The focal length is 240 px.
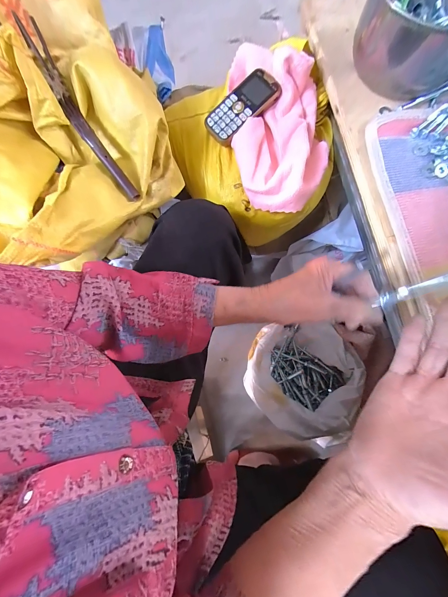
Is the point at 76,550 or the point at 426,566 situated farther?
the point at 426,566

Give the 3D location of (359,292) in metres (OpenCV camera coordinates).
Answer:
(0.140, -0.007, 0.254)

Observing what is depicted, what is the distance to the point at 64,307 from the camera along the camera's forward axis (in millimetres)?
243

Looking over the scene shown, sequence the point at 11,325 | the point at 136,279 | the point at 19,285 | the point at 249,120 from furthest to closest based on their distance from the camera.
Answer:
1. the point at 249,120
2. the point at 136,279
3. the point at 19,285
4. the point at 11,325

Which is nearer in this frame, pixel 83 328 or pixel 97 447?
pixel 97 447

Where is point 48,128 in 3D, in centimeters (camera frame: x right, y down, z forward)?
(-25.2, -24.4, 35.1)

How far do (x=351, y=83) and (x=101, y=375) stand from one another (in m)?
0.552

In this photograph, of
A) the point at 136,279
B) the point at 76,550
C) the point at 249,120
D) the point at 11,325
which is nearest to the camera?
the point at 76,550

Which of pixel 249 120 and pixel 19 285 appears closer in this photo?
pixel 19 285

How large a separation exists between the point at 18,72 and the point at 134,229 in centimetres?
25.2

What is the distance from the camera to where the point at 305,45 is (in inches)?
15.89

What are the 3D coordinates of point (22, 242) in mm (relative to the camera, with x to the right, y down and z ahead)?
(-239, -66, 290)

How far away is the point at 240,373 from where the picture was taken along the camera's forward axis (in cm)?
74.5

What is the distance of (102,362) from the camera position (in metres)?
0.254

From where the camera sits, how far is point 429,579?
302mm

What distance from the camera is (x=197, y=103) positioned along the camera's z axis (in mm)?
445

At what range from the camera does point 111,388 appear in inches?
10.25

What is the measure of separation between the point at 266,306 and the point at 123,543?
226 mm

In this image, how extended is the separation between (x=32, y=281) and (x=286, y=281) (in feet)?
0.809

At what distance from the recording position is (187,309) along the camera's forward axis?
284mm

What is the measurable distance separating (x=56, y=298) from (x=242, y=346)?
0.593m

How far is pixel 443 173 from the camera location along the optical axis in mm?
330

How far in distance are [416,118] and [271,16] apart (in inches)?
60.49
